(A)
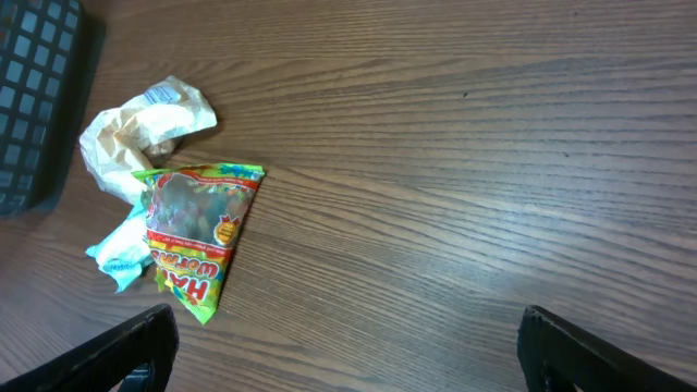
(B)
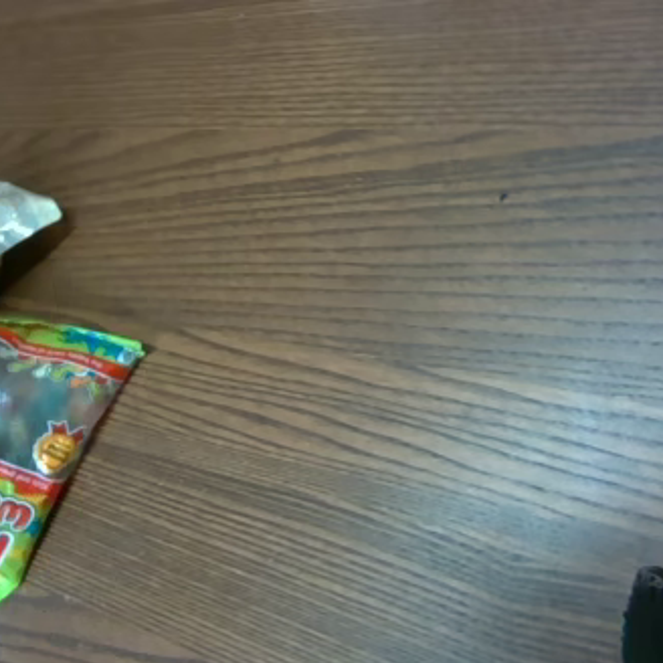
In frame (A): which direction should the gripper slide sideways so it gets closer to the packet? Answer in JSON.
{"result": "left"}

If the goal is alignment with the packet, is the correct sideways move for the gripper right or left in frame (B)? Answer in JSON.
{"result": "left"}

